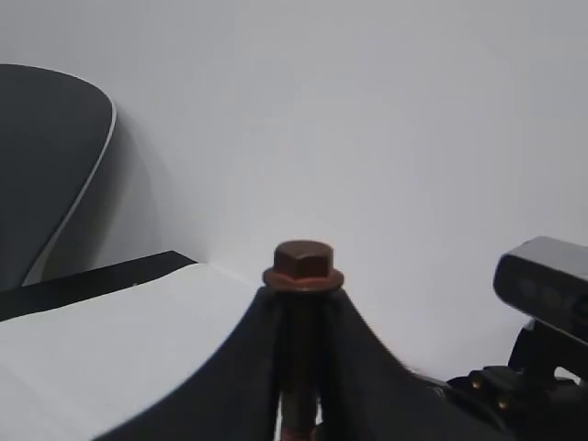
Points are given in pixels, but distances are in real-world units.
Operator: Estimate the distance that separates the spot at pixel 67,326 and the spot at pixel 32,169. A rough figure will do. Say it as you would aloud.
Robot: Forty-two centimetres.
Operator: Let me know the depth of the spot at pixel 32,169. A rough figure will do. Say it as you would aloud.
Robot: Eighty-two centimetres.
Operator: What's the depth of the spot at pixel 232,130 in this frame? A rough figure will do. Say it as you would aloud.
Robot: Seventy-three centimetres.
